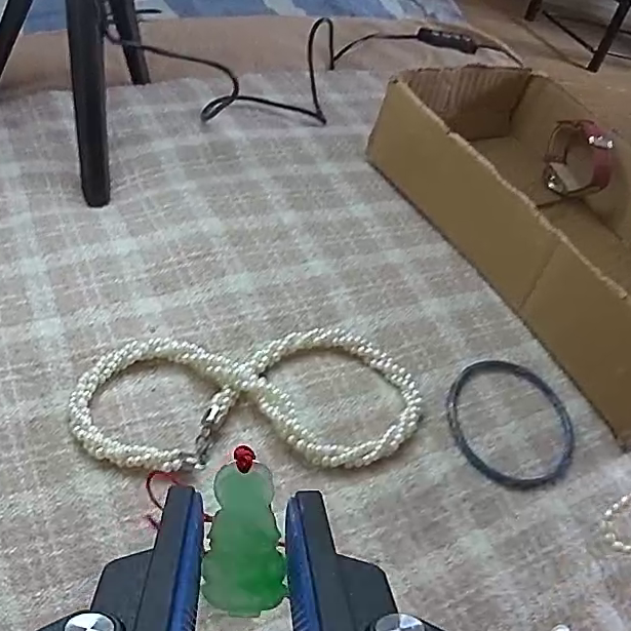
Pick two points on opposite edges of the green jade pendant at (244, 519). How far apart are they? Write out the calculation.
Physical size ≈ 3.4 cm
Opposite edges: (244, 446), (244, 616)
Size in pixels = 616 - 446 = 170 px
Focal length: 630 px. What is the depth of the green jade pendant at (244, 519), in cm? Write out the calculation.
Depth = focal length · physical size / size in pixels = 630 · 3.4 / 170 = 12.6 cm
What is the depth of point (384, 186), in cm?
38.7
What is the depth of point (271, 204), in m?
0.355
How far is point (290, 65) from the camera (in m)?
0.464
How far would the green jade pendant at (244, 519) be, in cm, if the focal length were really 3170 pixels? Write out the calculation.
Depth = focal length · physical size / size in pixels = 3170 · 3.4 / 170 = 63.4 cm
